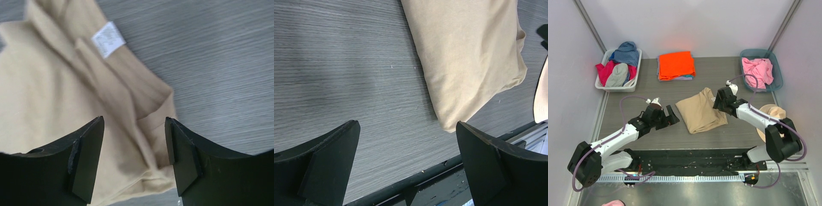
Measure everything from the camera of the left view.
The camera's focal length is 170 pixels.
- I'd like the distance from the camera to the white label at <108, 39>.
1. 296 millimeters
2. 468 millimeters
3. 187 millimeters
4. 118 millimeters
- 3
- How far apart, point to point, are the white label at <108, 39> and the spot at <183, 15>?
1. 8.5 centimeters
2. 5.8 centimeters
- 1
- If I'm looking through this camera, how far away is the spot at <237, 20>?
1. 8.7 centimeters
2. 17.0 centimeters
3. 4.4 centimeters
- 2
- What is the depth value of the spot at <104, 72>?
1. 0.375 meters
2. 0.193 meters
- 2
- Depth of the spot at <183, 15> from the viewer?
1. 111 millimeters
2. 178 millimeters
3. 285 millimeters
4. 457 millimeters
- 2
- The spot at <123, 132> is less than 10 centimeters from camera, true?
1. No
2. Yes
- 1
